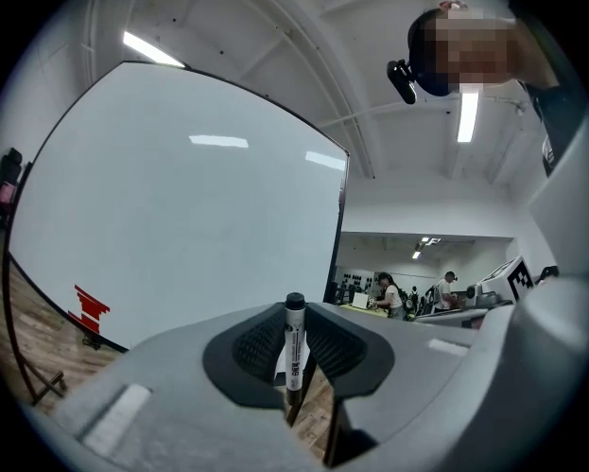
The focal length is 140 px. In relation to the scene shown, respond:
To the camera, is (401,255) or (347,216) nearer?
(347,216)

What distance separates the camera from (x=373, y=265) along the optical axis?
3784 millimetres

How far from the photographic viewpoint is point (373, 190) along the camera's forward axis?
258.7 cm

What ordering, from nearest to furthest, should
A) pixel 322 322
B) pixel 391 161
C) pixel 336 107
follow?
pixel 322 322, pixel 336 107, pixel 391 161

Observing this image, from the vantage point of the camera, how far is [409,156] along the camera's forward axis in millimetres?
1954

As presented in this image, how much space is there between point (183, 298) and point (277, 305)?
29.1cm

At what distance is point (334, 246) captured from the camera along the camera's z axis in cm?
47.5

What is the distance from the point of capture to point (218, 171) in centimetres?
32.1

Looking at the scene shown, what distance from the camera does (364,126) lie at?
1.727 meters

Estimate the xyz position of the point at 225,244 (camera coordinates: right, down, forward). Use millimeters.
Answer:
(-163, 20, 317)

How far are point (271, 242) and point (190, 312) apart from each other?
26.1cm

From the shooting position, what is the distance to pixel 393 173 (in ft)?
7.840

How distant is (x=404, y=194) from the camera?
218.8 cm

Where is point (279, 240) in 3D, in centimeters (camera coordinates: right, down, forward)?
(-4.1, 1.3, 38.3)

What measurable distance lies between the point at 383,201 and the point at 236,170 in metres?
2.809

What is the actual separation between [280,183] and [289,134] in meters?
0.208

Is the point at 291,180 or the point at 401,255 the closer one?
the point at 291,180

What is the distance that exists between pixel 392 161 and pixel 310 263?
9.812ft

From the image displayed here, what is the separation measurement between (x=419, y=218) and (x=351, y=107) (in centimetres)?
204.5

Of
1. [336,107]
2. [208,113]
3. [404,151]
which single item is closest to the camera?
[208,113]

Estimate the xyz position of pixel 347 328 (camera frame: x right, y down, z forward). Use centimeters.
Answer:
(3.0, 5.2, 6.9)

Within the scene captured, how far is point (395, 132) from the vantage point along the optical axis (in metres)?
1.693
